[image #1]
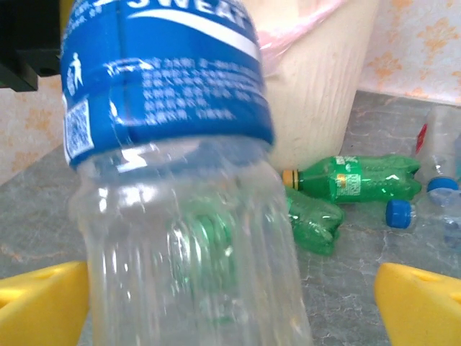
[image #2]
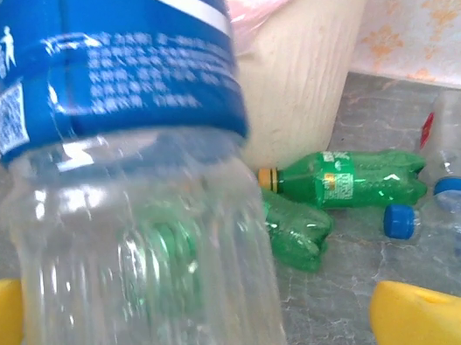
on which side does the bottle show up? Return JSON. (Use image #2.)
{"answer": "right"}
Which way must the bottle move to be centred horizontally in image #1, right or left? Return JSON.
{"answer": "left"}
